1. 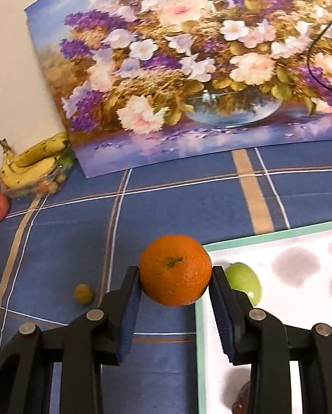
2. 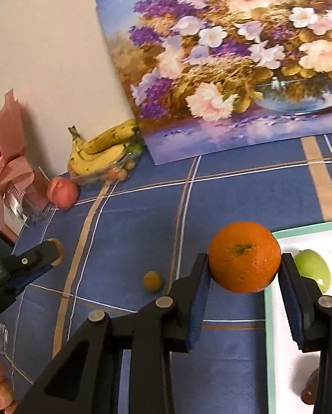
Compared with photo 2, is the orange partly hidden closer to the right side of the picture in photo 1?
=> no
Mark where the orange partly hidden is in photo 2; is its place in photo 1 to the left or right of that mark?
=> left
